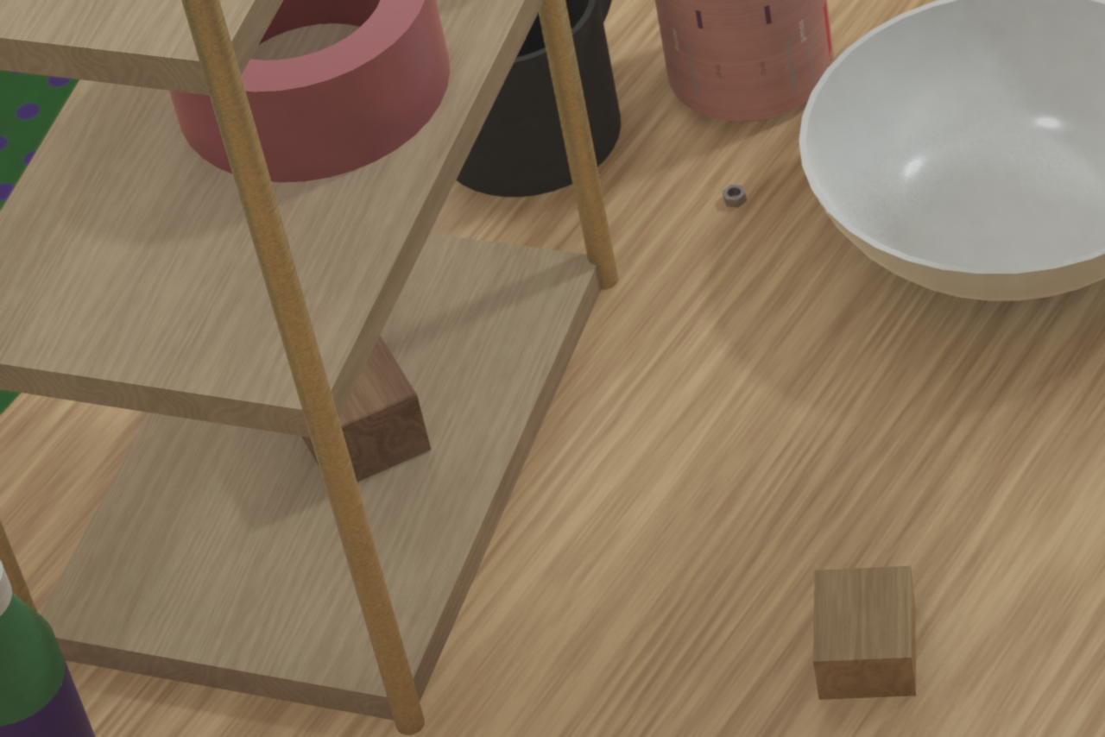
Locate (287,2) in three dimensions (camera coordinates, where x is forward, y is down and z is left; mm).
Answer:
(1413, -149, 108)

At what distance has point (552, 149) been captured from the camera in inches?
62.62

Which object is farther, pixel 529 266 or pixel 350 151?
pixel 529 266

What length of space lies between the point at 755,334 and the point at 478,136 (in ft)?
0.539

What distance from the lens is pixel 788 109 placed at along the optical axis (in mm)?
1612

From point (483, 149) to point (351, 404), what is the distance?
0.597 ft

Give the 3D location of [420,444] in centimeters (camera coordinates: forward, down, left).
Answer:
(148.0, 3.3, 5.6)

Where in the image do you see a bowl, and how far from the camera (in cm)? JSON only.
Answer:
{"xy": [969, 146], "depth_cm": 157.9}

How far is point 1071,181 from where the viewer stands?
155.6 centimetres

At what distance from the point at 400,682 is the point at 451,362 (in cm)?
19.3

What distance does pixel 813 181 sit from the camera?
1503 millimetres

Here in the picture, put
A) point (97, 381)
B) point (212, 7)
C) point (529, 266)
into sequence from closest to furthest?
1. point (212, 7)
2. point (97, 381)
3. point (529, 266)

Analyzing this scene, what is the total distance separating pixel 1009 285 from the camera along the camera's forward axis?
145.7 centimetres

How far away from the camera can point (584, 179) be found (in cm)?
151.0

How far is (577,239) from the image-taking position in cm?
158.3

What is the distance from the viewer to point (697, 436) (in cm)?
148.9

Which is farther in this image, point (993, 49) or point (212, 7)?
point (993, 49)

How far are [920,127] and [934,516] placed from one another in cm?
22.1
